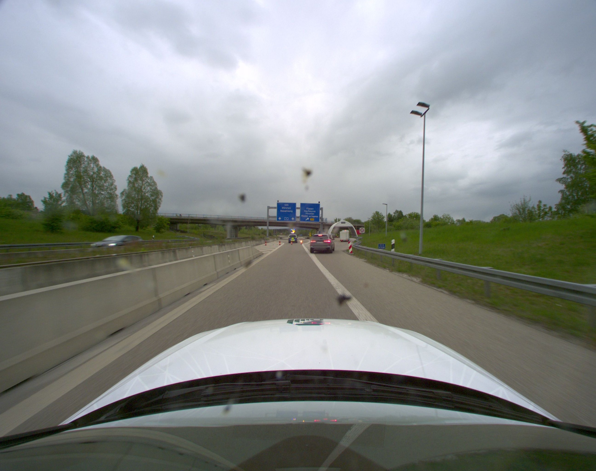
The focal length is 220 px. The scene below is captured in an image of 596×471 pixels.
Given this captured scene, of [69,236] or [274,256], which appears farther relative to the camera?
[69,236]

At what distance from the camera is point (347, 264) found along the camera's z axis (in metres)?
11.9

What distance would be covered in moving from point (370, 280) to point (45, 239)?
35219 millimetres

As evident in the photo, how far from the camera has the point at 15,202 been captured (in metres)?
78.5

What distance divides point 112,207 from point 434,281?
54.0 metres

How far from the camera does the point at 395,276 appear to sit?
827 cm

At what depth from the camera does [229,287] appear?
6.72 metres

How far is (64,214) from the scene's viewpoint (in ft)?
98.2

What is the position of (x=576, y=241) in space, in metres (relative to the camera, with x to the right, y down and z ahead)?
(12.81, 0.34, 10.40)

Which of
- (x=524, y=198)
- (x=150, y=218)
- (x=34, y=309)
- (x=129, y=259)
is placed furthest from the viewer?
(x=150, y=218)

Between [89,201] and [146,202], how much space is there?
9.50 m

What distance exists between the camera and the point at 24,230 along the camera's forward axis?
2738cm

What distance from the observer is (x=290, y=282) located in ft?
24.4

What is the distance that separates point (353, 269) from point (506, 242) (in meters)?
10.7

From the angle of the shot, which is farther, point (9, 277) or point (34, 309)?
point (9, 277)

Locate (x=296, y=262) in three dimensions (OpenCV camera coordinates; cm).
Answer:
(-30, 162, 1280)

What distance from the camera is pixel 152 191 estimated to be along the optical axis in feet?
161

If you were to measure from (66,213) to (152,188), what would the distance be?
68.4ft

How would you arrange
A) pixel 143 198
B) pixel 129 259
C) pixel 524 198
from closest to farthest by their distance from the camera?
pixel 129 259 < pixel 524 198 < pixel 143 198

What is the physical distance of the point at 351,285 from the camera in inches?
269

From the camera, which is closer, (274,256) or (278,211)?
(274,256)

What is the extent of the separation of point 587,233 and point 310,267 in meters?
13.9

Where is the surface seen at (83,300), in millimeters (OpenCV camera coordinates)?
(-3072, 921, 3130)
